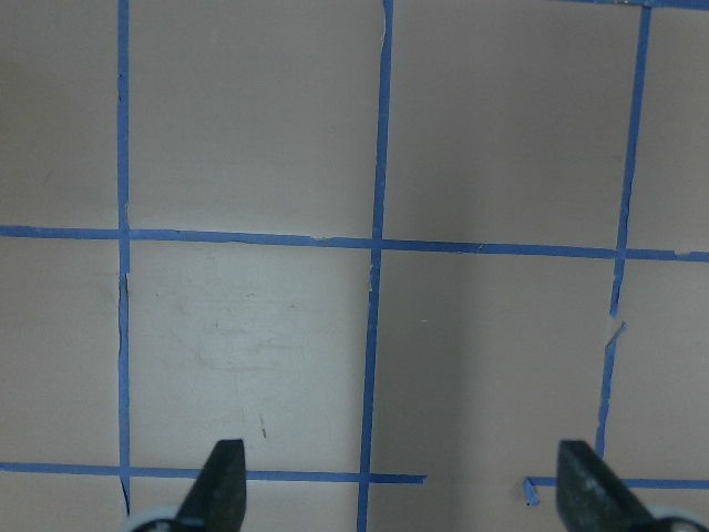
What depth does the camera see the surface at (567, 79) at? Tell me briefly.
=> About 48.6 cm from the camera.
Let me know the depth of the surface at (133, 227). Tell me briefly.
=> The camera is 48.8 cm from the surface at (133, 227).
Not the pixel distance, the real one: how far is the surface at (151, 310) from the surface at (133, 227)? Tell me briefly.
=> They're about 8.1 cm apart.
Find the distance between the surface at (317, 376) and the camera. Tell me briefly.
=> 51.0 cm, roughly.
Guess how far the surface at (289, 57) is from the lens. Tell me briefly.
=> It's about 47.6 cm away.
